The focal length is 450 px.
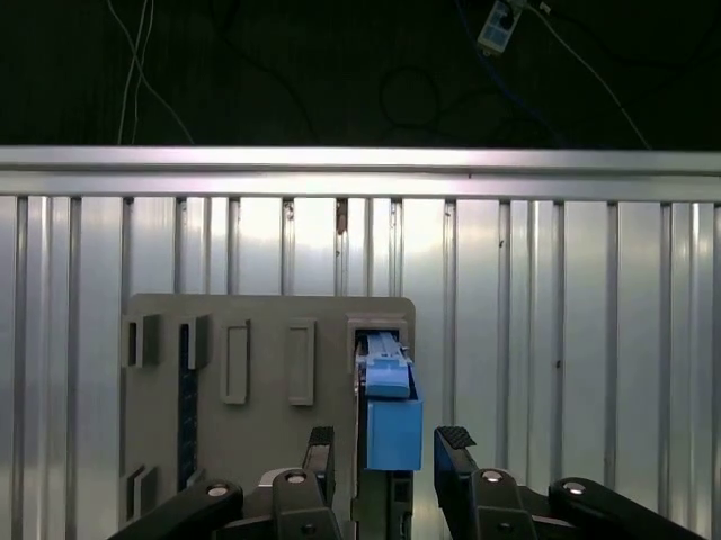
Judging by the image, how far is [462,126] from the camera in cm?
114.2

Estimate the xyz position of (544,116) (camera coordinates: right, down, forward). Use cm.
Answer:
(48.0, -40.8, 114.2)

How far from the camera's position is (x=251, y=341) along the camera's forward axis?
320 millimetres

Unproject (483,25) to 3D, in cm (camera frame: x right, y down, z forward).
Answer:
(32.5, -64.4, 114.3)

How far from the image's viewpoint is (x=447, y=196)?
329mm

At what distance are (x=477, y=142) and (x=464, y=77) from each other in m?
0.172

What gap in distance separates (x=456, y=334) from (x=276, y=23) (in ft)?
3.677

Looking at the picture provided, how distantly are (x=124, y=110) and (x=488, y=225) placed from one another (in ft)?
3.828

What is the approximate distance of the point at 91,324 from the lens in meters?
0.330

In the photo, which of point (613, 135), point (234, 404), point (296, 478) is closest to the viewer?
point (296, 478)

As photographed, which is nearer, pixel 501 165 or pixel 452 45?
pixel 501 165

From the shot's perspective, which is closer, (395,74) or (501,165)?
(501,165)

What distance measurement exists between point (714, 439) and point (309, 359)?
0.991 feet

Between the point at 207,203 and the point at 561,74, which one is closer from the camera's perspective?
the point at 207,203

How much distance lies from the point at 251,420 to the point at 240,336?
0.062 meters

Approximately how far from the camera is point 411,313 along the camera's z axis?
323mm

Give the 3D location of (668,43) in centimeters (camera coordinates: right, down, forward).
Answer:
(80.4, -60.0, 114.4)

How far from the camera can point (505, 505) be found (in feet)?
0.318

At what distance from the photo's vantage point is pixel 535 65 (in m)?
1.143

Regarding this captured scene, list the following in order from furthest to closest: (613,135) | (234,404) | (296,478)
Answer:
(613,135), (234,404), (296,478)

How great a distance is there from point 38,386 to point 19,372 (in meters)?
0.018

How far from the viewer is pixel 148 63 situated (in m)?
1.167

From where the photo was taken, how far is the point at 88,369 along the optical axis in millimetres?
330
